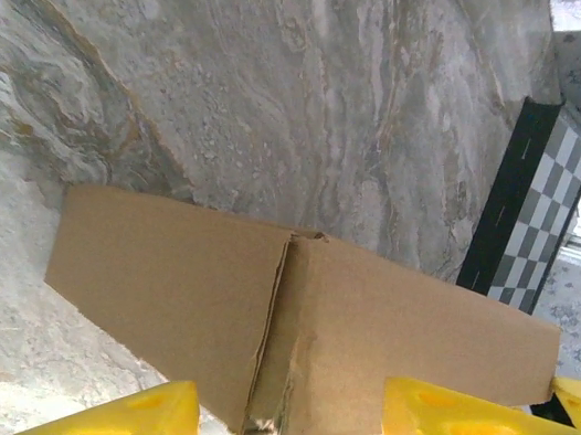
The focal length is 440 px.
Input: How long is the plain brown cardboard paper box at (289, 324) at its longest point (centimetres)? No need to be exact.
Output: around 30 cm
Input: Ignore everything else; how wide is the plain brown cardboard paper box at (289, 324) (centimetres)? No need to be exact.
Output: around 5 cm
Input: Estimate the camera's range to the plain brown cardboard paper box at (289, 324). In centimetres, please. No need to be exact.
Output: around 10 cm
